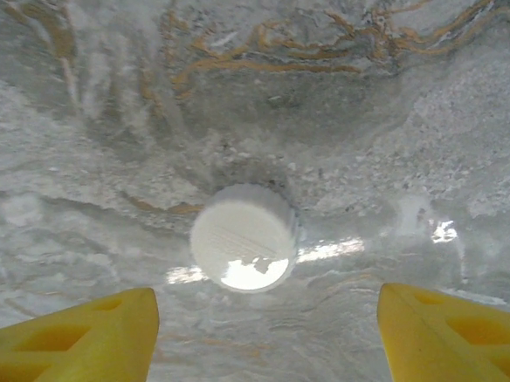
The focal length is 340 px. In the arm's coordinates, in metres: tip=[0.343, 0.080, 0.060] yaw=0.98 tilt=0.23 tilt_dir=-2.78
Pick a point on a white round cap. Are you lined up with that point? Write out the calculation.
White round cap: pixel (244, 236)
Spot straight below the gripper: (283, 244)
Error right in the picture ≈ -0.015 m
Error up in the picture ≈ 0.002 m
Picture right, in the arm's axes = (cos(yaw), sin(yaw)) = (cos(0.98), sin(0.98)) = (0.557, 0.830)
Picture up, in the arm's axes = (-sin(yaw), cos(yaw)) = (-0.830, 0.557)
Move = error right × picture right + error up × picture up = -0.015 × (0.557, 0.830) + 0.002 × (-0.830, 0.557) = (-0.010, -0.011) m
New position = tip + move = (0.343, 0.080) + (-0.010, -0.011) = (0.333, 0.069) m
Distance to move = √((-0.010)² + (-0.011)²) = 0.015 m
Lined up (within 0.02 m)? 0.015 < 0.02, so yes
